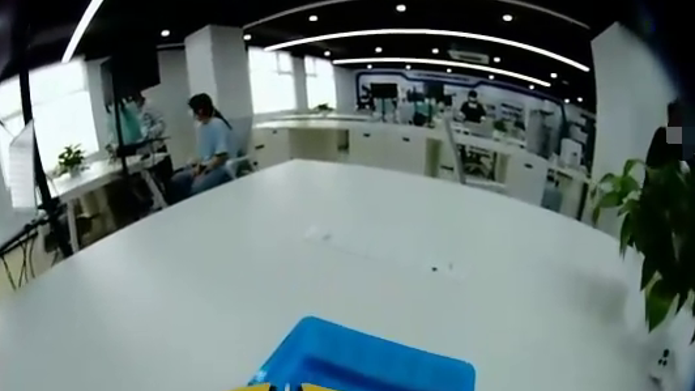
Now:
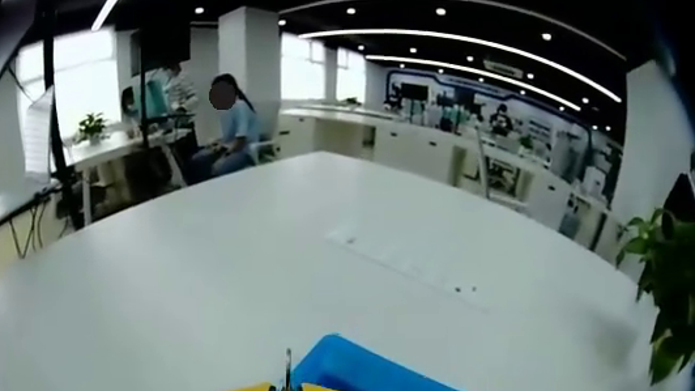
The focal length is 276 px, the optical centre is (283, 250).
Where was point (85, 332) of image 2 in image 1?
[84, 347]
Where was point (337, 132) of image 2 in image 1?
[312, 140]
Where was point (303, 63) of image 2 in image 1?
[272, 75]
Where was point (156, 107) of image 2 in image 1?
[131, 134]
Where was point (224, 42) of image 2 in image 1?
[192, 62]
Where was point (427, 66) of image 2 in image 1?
[394, 63]
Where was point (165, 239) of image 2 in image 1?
[152, 256]
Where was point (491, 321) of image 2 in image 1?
[472, 293]
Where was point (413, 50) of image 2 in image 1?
[378, 49]
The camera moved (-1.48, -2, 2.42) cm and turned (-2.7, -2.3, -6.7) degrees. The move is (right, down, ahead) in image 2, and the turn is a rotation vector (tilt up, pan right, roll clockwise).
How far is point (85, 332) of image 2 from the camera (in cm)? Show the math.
Match in image 1: (84, 347)
Lens distortion: too large to triangulate
Estimated depth ≈ 27.7 cm
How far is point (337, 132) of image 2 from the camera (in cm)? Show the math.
Match in image 1: (312, 140)
Lens distortion: too large to triangulate
Estimated depth ≈ 321.7 cm
